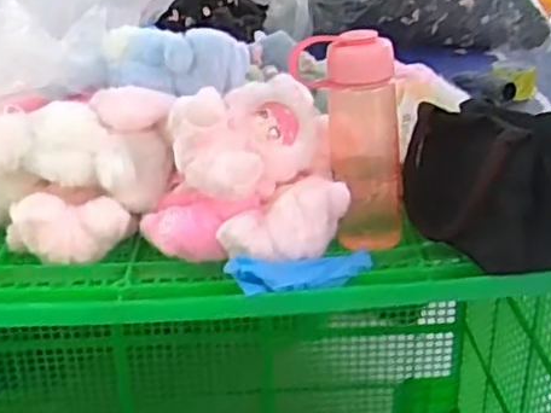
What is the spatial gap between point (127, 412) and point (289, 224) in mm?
827

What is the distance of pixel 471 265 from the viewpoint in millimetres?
721

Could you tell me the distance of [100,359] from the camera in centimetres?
141.2

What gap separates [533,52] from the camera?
6.381ft

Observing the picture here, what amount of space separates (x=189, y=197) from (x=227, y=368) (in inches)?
27.07

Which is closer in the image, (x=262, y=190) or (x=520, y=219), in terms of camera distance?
(x=520, y=219)

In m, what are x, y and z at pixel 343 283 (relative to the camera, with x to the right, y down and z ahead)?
(0.065, 0.073, 0.733)

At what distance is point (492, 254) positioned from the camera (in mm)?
735

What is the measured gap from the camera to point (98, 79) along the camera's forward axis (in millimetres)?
883

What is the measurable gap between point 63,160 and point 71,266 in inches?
4.35

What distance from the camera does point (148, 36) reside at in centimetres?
84.3

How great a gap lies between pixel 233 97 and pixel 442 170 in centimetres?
23.6

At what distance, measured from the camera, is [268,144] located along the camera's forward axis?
799mm

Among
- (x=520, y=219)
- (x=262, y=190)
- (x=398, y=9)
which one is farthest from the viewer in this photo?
(x=398, y=9)

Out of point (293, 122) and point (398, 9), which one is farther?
point (398, 9)

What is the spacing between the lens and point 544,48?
194.9 cm

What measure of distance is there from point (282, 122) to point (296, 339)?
0.72m

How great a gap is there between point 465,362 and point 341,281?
0.78 m

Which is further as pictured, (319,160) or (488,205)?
(319,160)

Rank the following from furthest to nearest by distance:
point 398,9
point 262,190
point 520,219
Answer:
point 398,9, point 262,190, point 520,219

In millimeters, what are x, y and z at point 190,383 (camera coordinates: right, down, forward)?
(-158, 330, 1445)

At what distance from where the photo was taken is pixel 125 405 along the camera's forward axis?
142.2cm

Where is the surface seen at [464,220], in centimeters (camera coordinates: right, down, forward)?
(18.9, 1.4, 76.1)
